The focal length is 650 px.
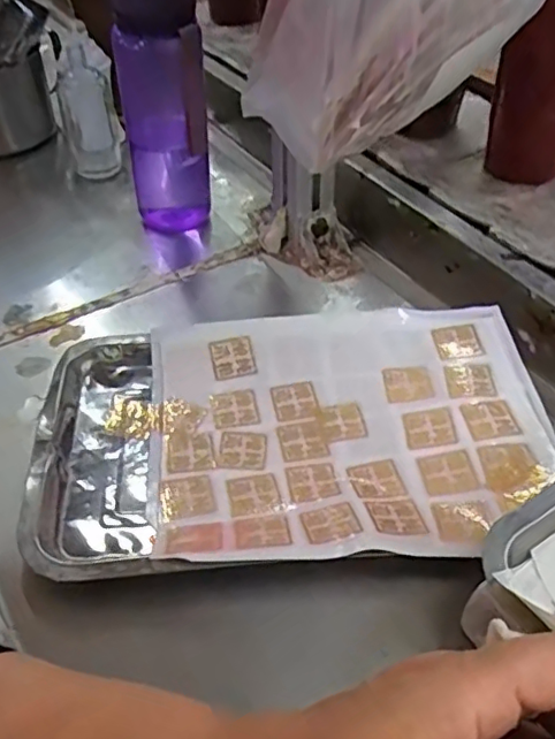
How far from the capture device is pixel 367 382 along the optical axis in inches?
19.00

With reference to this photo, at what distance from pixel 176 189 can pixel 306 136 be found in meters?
0.231

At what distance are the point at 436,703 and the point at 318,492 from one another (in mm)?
233

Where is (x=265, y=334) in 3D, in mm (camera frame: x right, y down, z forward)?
(-10, -27, 508)

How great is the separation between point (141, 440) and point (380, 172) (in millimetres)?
355

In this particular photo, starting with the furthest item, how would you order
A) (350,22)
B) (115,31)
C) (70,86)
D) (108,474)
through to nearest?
1. (70,86)
2. (115,31)
3. (108,474)
4. (350,22)

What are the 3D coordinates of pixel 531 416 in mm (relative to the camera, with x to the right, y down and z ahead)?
(172, 32, 446)

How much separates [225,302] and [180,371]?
9.5 centimetres

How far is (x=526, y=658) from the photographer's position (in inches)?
7.75

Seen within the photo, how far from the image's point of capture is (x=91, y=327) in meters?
0.542

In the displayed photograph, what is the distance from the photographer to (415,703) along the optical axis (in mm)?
189

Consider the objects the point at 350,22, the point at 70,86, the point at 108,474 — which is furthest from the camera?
the point at 70,86

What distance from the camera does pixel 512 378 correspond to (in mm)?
472

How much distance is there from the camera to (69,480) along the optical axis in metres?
0.415

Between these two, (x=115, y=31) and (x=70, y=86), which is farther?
(x=70, y=86)

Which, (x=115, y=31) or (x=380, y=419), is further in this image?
(x=115, y=31)

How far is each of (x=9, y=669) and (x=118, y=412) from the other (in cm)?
24.4

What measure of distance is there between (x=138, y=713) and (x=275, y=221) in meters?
0.463

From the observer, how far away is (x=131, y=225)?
69.1 centimetres

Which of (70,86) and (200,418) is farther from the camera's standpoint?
(70,86)

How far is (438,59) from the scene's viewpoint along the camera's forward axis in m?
0.366

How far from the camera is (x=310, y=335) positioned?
511 millimetres

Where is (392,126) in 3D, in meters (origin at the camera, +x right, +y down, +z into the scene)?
(0.066, -0.141, 0.394)
